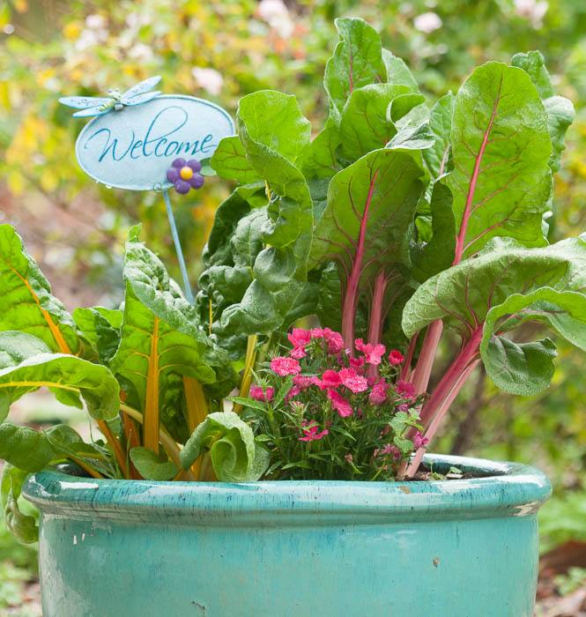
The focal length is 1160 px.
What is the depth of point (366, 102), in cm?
107.8
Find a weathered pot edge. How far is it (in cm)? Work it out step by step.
Position in the image: (296, 499)
Edges: (32, 499), (547, 494)
Size in pixels = sqrt((547 - 32)^2 + (499 - 494)^2) = 515 px
True size ≈ 41.7 cm
Distance = focal length * true size / size in pixels = 1160 * 41.7 / 515 = 93.9 cm
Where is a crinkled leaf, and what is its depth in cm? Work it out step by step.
Position in the image: (277, 214)
Edges: (264, 332), (282, 94)
Size in pixels = sqrt((282 - 264)^2 + (332 - 94)^2) = 239 px
True size ≈ 21.4 cm
Distance = focal length * true size / size in pixels = 1160 * 21.4 / 239 = 103.9 cm
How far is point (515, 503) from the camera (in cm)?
98.7
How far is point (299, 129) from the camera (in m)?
1.08
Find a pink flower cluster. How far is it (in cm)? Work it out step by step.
Position in the image: (333, 375)
Edges: (271, 363), (412, 386)
Size in pixels = sqrt((412 - 271)^2 + (386 - 363)^2) = 143 px
True size ≈ 12.7 cm
Distance = focal length * true size / size in pixels = 1160 * 12.7 / 143 = 103.0 cm
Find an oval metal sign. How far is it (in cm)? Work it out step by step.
Position in the image: (151, 140)
Edges: (78, 161), (230, 117)
Size in pixels = sqrt((230 - 78)^2 + (161 - 117)^2) = 158 px
True size ≈ 16.3 cm
Distance = focal length * true size / size in pixels = 1160 * 16.3 / 158 = 119.7 cm
